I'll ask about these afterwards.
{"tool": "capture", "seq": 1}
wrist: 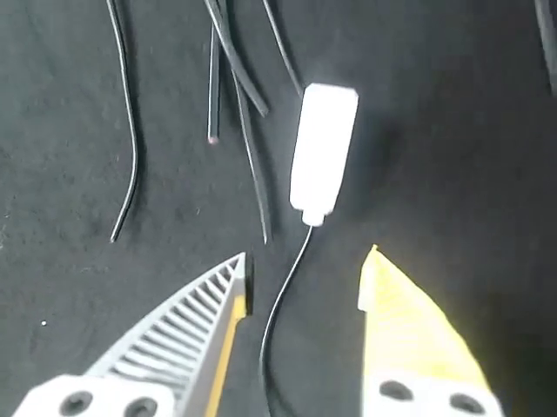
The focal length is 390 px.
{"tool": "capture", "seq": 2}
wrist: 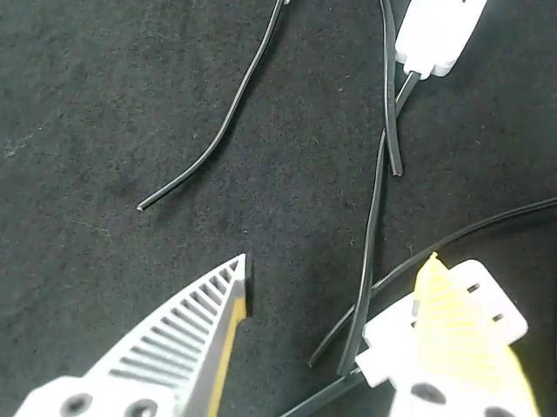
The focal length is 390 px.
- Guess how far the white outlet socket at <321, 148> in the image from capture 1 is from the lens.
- 15.2 centimeters
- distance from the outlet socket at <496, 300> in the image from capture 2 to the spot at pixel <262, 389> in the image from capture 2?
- 9.4 centimeters
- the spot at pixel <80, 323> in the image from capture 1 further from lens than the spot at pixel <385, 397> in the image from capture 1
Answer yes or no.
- yes
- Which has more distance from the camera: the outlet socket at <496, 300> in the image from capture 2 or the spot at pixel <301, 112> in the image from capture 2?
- the spot at pixel <301, 112> in the image from capture 2
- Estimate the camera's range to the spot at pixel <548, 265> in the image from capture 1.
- 17.4 centimeters
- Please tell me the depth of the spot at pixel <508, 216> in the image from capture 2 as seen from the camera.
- 16.5 centimeters
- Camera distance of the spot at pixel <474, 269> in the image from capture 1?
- 18.0 centimeters
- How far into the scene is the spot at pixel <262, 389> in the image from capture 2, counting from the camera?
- 15.2 centimeters
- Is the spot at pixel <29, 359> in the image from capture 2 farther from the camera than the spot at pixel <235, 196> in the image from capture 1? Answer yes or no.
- no
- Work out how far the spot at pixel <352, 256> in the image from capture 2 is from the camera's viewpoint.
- 16.5 centimeters
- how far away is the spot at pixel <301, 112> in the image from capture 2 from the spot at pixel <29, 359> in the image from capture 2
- 15.7 centimeters
